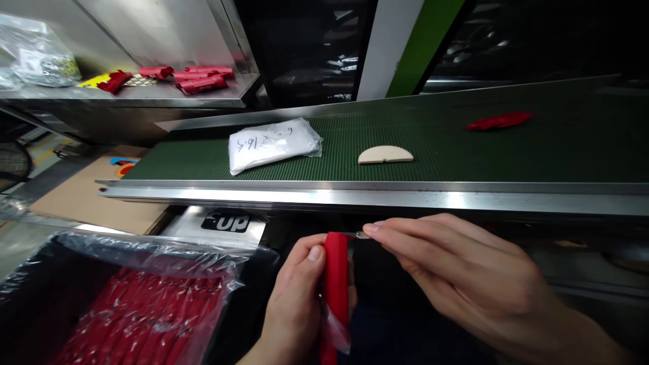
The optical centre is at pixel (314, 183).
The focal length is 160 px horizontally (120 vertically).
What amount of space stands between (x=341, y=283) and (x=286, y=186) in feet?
0.757

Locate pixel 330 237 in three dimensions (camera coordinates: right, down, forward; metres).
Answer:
(0.014, 0.064, 0.144)

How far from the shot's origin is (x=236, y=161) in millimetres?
383

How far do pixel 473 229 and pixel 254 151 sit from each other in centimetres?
40.0

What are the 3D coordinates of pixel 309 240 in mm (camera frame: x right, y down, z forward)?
(-5, 74, 157)

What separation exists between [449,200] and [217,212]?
0.676 m

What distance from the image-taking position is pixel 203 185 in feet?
1.135

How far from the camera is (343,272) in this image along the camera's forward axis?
5.17 inches

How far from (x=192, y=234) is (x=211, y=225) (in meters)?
0.070

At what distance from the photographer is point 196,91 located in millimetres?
356

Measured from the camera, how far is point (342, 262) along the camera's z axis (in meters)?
0.134

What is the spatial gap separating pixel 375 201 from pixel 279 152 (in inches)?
9.74

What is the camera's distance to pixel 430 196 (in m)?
0.266

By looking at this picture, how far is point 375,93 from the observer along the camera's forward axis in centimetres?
45.2

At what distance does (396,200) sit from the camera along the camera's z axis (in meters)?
0.270

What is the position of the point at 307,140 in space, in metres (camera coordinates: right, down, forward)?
(-0.018, -0.134, 0.381)

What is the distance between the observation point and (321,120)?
452mm
